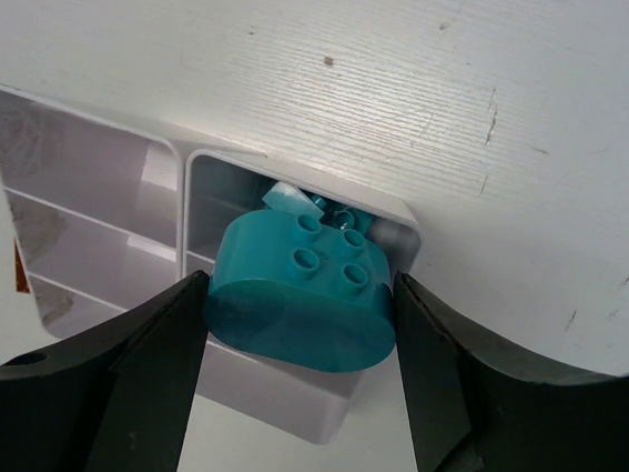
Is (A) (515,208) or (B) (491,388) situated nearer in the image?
(B) (491,388)

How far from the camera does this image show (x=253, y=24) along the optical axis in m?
0.29

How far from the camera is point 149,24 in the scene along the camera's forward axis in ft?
0.98

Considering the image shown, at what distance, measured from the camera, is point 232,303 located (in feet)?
0.42

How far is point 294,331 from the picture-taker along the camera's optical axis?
0.441ft

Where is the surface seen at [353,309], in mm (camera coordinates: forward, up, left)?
(127, -21, -11)

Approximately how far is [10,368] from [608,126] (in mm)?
304

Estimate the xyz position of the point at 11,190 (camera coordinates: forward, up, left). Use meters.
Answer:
(0.207, 0.022, 0.145)

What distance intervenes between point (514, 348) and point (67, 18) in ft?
1.18

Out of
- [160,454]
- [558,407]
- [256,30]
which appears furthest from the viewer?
[256,30]

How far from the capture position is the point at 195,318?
0.428ft

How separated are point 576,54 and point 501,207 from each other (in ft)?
0.32

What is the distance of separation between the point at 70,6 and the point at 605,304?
0.42m

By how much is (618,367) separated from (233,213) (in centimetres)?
26.2

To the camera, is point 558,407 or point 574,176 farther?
point 574,176

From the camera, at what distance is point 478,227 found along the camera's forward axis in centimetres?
27.8

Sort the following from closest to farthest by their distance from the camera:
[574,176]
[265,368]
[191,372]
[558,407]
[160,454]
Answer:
[558,407] → [160,454] → [191,372] → [574,176] → [265,368]

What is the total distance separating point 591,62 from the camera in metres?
0.25

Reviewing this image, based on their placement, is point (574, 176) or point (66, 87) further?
point (66, 87)

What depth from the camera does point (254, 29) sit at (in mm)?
286

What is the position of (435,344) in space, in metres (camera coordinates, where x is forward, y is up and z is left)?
(0.095, -0.024, -0.027)

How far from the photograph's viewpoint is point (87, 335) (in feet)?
0.30

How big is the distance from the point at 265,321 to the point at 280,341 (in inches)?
0.40
